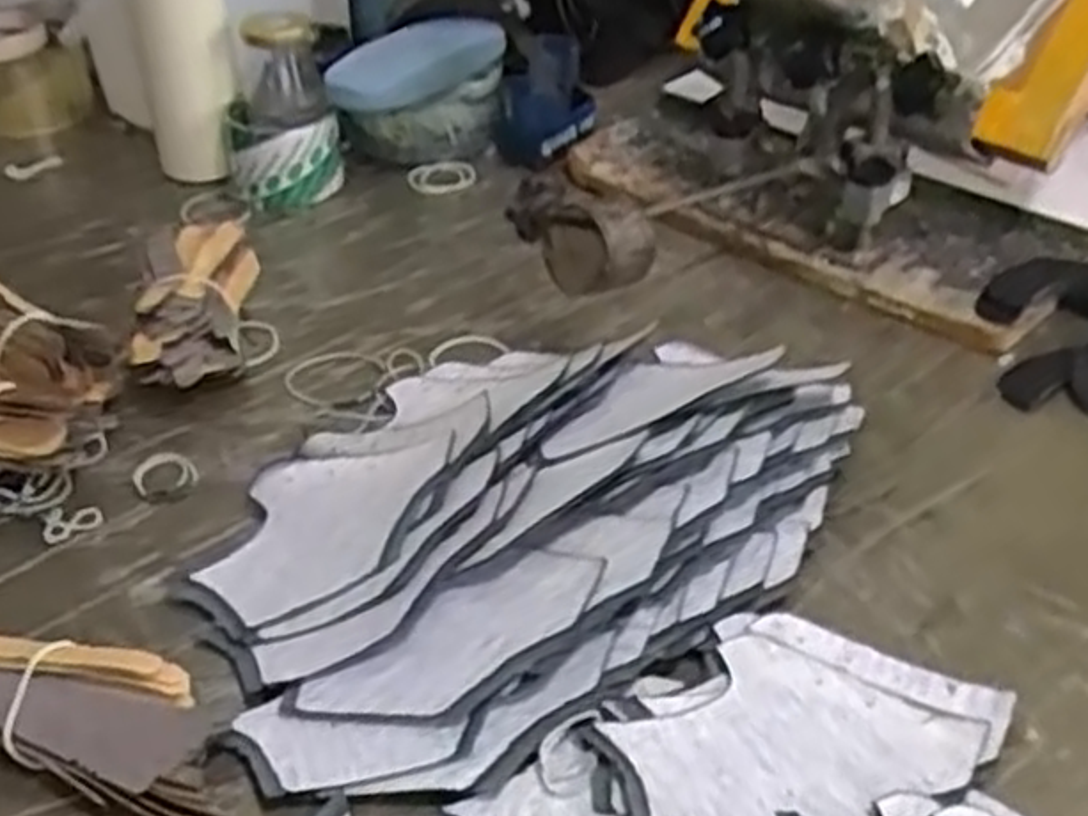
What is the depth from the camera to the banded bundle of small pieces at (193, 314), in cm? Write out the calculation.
Edges: (216, 222), (182, 390)
True size across the line of sight ≈ 10.2 cm
Size in the image = sqrt((216 - 182)^2 + (390 - 222)^2) = 171 px
Focal length ≈ 1190 px
Depth = focal length * true size / size in the image = 1190 * 10.2 / 171 = 71.0 cm
